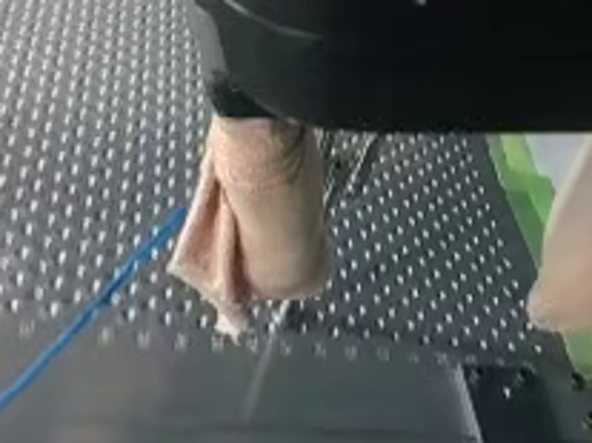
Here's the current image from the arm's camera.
At what distance from the camera does the point at (187, 304) appear (mm)?
517 mm.
From where this photo was taken, how far away is the point at (67, 358) (mm)?
Close to 470 mm.
Which lies at a shorter distance from the camera: the point at (44, 264) or the point at (461, 204)?
That's the point at (44, 264).
Need depth of the point at (450, 170) from the camera. [mm]
It's roughly 682 mm from the lens.
What depth does the camera see the point at (456, 438) at (mm)?
It's roughly 491 mm from the lens.
How far into the scene is the point at (473, 352), counting from the camera (mm)?
541 mm or so.
What's the spatial distance between the point at (461, 204) and the point at (44, 264) (mm)?
304 mm
